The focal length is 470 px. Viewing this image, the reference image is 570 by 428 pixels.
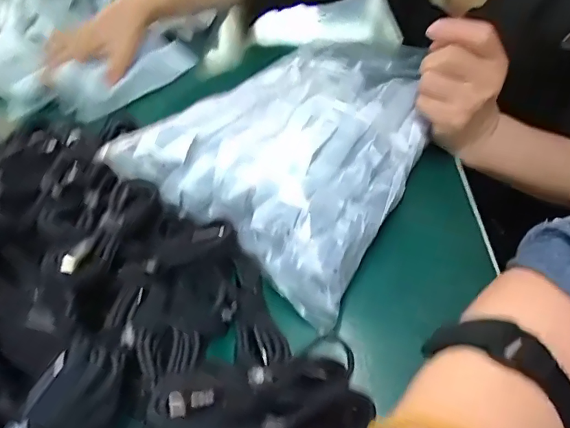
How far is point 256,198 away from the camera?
13.03 inches

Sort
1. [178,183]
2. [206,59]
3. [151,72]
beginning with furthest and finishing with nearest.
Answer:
1. [206,59]
2. [151,72]
3. [178,183]

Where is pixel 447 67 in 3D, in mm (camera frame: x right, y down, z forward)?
(130, -117, 375)

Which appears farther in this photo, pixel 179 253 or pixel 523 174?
pixel 523 174

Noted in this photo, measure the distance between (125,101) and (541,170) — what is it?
447mm

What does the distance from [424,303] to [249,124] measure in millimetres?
260

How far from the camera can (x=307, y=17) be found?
0.650 metres

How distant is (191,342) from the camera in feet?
0.919

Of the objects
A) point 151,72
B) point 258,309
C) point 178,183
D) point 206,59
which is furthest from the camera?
point 206,59

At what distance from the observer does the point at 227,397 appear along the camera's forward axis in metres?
0.246

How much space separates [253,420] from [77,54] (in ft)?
1.617

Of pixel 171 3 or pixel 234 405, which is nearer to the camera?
pixel 234 405

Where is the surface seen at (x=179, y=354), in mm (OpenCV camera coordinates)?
(-61, 81, 273)

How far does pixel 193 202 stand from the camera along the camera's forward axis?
1.145 ft

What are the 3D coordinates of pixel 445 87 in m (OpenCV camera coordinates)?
(0.130, -0.102, 0.381)

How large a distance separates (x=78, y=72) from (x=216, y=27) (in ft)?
0.818

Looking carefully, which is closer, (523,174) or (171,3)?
(523,174)

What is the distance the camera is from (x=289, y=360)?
274mm

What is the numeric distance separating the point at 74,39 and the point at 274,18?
274 millimetres

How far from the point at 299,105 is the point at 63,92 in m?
0.319

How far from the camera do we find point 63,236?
0.301 meters

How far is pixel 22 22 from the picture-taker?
2.103 ft

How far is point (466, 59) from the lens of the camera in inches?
14.54
